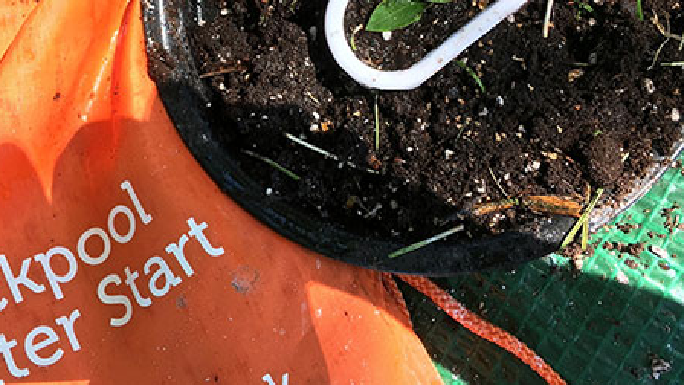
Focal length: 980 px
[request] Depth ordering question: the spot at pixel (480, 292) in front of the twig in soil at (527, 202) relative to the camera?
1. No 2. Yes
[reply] 1.
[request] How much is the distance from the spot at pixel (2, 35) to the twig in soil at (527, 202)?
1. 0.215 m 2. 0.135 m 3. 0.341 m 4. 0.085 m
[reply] 1.
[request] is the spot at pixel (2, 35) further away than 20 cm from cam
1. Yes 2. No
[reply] 1.
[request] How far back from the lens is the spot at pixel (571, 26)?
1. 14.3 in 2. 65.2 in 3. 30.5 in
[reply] 1.
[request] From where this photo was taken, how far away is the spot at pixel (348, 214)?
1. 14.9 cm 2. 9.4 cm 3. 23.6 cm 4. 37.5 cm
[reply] 4.
